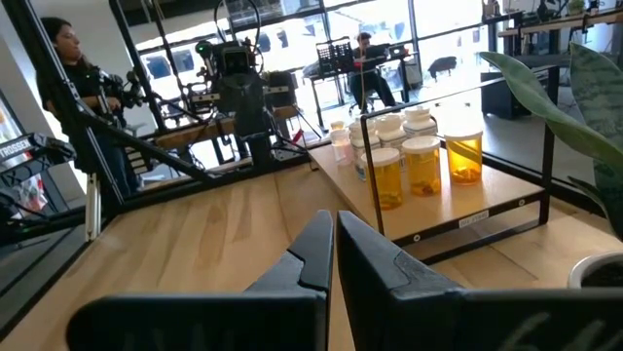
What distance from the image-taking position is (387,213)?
369 mm

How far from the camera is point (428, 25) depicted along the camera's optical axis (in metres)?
3.57

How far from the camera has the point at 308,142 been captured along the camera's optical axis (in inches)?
30.12

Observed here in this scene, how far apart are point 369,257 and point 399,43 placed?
12.735ft

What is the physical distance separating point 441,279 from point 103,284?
531 mm

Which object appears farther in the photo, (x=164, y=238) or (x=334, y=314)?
(x=164, y=238)

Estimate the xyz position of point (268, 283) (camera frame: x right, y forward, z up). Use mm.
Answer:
(-8, 61, -20)

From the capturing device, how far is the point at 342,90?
3457mm

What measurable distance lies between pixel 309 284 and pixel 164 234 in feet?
1.90

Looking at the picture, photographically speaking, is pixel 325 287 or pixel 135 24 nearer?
pixel 325 287

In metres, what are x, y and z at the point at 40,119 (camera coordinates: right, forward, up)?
(-2.524, 2.944, 0.535)

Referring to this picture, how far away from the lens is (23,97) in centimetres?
288.0

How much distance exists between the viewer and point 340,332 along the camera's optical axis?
0.937 ft

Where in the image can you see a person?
(73,68)

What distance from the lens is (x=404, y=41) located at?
11.844ft

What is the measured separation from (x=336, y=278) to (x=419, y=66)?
12.325 feet

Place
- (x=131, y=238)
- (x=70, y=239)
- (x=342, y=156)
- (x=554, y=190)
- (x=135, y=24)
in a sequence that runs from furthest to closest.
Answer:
(x=135, y=24) > (x=70, y=239) > (x=131, y=238) > (x=342, y=156) > (x=554, y=190)

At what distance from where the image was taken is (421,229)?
0.32 metres
